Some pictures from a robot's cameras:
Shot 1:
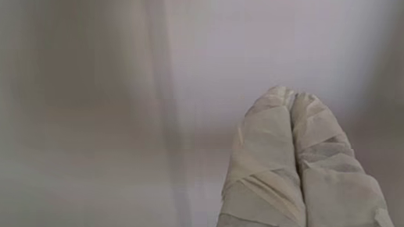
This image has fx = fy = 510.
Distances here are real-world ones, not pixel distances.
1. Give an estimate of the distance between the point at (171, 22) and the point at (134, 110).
12.9 centimetres
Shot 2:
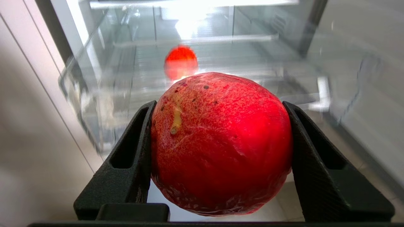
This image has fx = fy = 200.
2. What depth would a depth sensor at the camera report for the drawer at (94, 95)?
33.2 centimetres
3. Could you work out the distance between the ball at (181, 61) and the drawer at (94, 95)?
17.9 centimetres
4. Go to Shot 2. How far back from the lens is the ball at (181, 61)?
42.4 centimetres
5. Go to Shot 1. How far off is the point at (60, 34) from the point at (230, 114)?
21.0 centimetres
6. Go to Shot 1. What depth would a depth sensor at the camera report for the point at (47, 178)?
69.1 centimetres
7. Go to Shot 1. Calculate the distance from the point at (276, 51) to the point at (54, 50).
23.5 centimetres
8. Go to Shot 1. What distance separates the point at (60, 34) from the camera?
53.8 centimetres
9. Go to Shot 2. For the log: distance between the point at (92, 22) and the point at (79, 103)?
21.3 centimetres
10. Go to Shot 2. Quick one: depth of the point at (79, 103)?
31.0 centimetres
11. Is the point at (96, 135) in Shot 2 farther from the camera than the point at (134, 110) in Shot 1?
no
